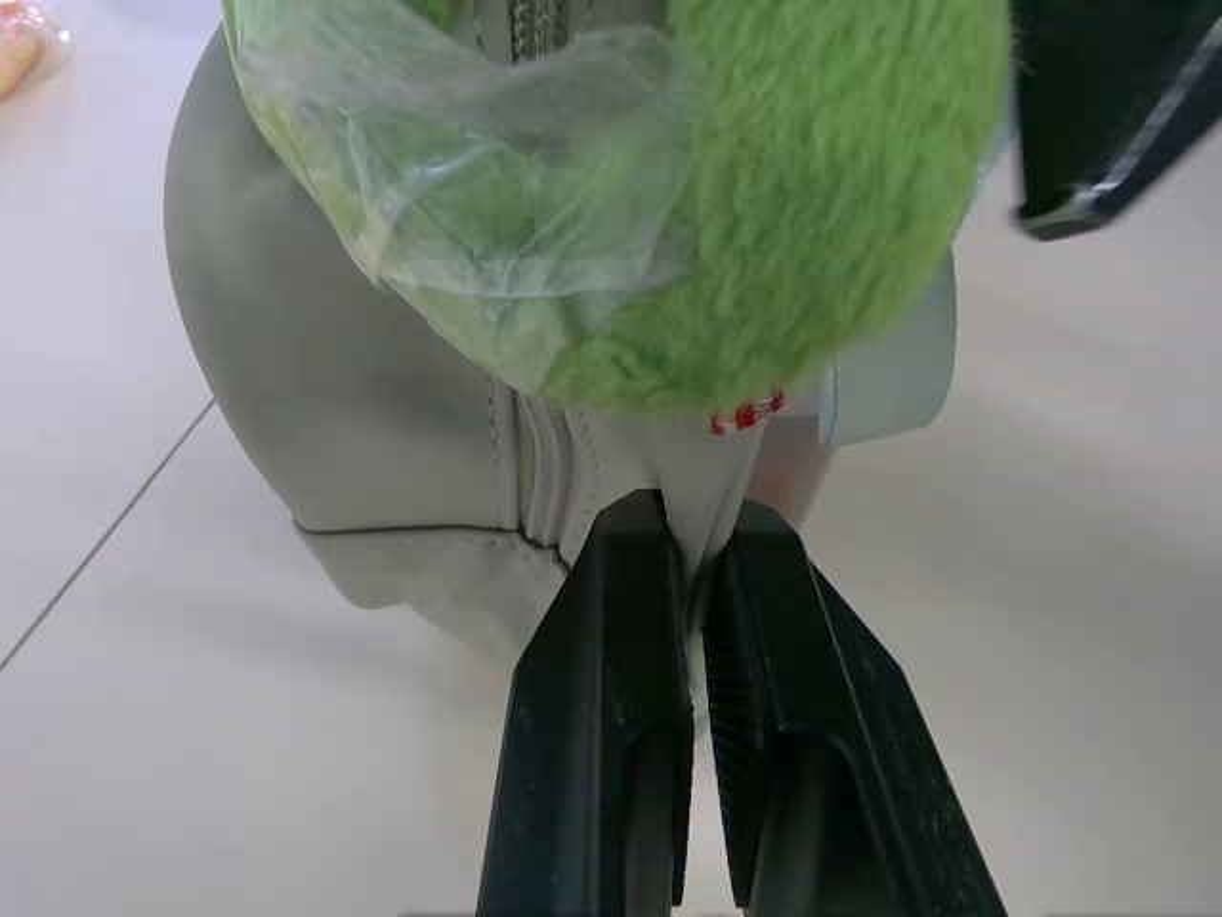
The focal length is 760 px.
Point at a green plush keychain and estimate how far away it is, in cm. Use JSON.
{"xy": [646, 218], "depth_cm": 5.4}
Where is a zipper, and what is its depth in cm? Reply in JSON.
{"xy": [548, 440], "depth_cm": 11.3}
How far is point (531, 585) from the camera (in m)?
0.14
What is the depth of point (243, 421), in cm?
12.1
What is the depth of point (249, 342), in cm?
10.9
